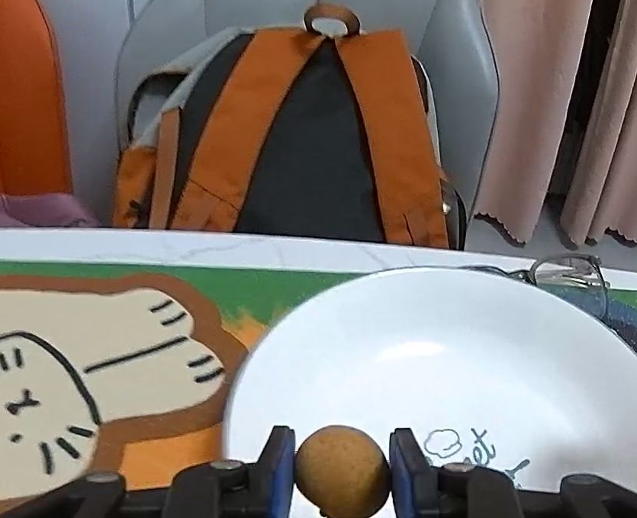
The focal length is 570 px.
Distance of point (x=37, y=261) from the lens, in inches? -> around 14.5 inches
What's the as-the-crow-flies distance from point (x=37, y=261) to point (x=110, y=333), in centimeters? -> around 10.2 centimeters
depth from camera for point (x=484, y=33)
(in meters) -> around 0.608 meters
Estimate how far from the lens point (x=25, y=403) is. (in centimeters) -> around 27.2 centimeters
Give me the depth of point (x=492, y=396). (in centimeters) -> around 27.5 centimeters
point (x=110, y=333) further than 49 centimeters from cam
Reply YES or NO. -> NO
